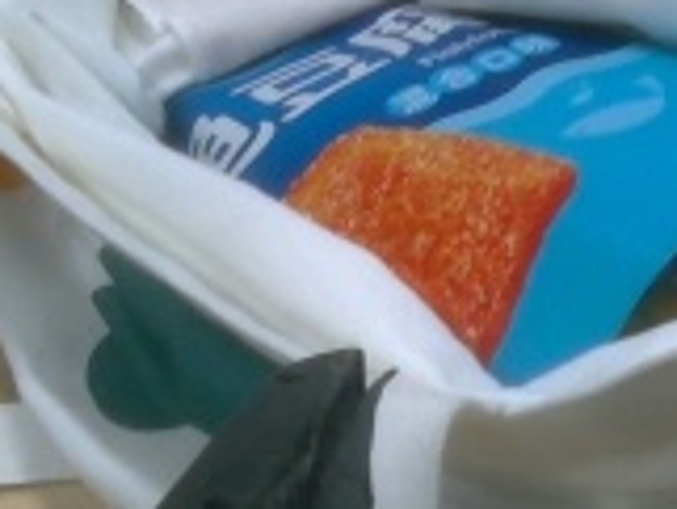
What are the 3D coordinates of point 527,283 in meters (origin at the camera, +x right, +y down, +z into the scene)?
(0.041, 0.006, 0.195)

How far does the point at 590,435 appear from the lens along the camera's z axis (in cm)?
15.0

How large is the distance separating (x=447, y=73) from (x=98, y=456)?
0.138 metres

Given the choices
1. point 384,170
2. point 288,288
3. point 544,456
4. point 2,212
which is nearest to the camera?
point 544,456

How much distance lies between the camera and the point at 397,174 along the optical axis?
0.769ft

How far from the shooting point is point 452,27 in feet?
0.968

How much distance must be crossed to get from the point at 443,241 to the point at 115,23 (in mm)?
152

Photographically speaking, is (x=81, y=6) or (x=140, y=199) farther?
(x=81, y=6)

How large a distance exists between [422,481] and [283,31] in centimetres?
22.8

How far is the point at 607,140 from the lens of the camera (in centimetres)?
22.0

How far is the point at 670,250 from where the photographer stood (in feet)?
0.599

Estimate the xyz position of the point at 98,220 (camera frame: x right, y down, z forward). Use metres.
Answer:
(-0.053, -0.007, 0.229)

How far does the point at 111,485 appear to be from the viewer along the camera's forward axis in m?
0.235

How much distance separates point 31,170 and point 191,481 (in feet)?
0.591

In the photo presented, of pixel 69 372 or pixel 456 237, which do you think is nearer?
pixel 456 237

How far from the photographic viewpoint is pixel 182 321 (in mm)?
215

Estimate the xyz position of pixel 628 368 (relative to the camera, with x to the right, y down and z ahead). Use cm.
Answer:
(4.7, 1.8, 14.2)

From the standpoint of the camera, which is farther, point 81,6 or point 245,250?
point 81,6

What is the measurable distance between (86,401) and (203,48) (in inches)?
4.58

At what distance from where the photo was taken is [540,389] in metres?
0.146

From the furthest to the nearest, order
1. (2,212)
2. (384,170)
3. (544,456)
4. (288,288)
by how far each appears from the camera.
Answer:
(2,212)
(384,170)
(288,288)
(544,456)

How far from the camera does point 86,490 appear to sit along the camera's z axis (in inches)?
11.01

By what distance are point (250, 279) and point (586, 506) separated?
0.084 m
